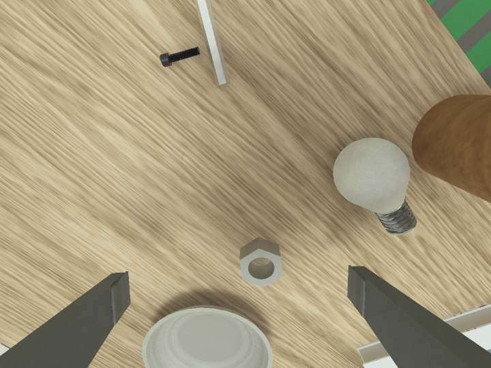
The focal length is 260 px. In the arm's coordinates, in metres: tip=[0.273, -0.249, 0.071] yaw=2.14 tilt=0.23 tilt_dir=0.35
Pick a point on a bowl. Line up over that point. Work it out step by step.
Bowl: pixel (206, 341)
Spot straight below the gripper: (242, 230)
Gap right in the image ≈ -0.028 m
Gap up in the image ≈ -0.094 m
Image right, in the arm's axes = (cos(yaw), sin(yaw)) = (cos(2.14), sin(2.14)) = (-0.539, 0.842)
Image up, in the arm's axes = (-sin(yaw), cos(yaw)) = (-0.842, -0.539)
Move = gap right × image right + gap up × image up = -0.028 × (-0.539, 0.842) + (-0.094) × (-0.842, -0.539) = (0.094, 0.027) m
Target = tip + move = (0.273, -0.249) + (0.094, 0.027) = (0.367, -0.222) m
Distance to move = √(0.094² + 0.027²) = 0.098 m
Already lined up (within 0.02 m)? 0.098 ≥ 0.02, so no
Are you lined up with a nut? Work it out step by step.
Nut: pixel (264, 271)
Spot straight below the gripper: (242, 230)
Gap right in the image ≈ 0.015 m
Gap up in the image ≈ -0.027 m
Image right, in the arm's axes = (cos(yaw), sin(yaw)) = (cos(2.14), sin(2.14)) = (-0.539, 0.842)
Image up, in the arm's axes = (-sin(yaw), cos(yaw)) = (-0.842, -0.539)
Move = gap right × image right + gap up × image up = 0.015 × (-0.539, 0.842) + (-0.027) × (-0.842, -0.539) = (0.015, 0.027) m
Target = tip + move = (0.273, -0.249) + (0.015, 0.027) = (0.288, -0.222) m
Distance to move = √(0.015² + 0.027²) = 0.031 m
Lined up (within 0.02 m)? 0.031 ≥ 0.02, so no
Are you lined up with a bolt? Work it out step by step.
Bolt: pixel (178, 56)
Spot straight below the gripper: (242, 230)
Gap right in the image ≈ -0.031 m
Gap up in the image ≈ 0.103 m
Image right, in the arm's axes = (cos(yaw), sin(yaw)) = (cos(2.14), sin(2.14)) = (-0.539, 0.842)
Image up, in the arm's axes = (-sin(yaw), cos(yaw)) = (-0.842, -0.539)
Move = gap right × image right + gap up × image up = -0.031 × (-0.539, 0.842) + 0.103 × (-0.842, -0.539) = (-0.070, -0.082) m
Target = tip + move = (0.273, -0.249) + (-0.070, -0.082) = (0.203, -0.331) m
Distance to move = √((-0.070)² + (-0.082)²) = 0.108 m
Lined up (within 0.02 m)? 0.108 ≥ 0.02, so no
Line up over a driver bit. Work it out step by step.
Driver bit: pixel (212, 41)
Spot straight below the gripper: (242, 230)
Gap right in the image ≈ -0.014 m
Gap up in the image ≈ 0.108 m
Image right, in the arm's axes = (cos(yaw), sin(yaw)) = (cos(2.14), sin(2.14)) = (-0.539, 0.842)
Image up, in the arm's axes = (-sin(yaw), cos(yaw)) = (-0.842, -0.539)
Move = gap right × image right + gap up × image up = -0.014 × (-0.539, 0.842) + 0.108 × (-0.842, -0.539) = (-0.083, -0.070) m
Target = tip + move = (0.273, -0.249) + (-0.083, -0.070) = (0.190, -0.319) m
Distance to move = √((-0.083)² + (-0.070)²) = 0.109 m
Already lined up (within 0.02 m)? 0.109 ≥ 0.02, so no
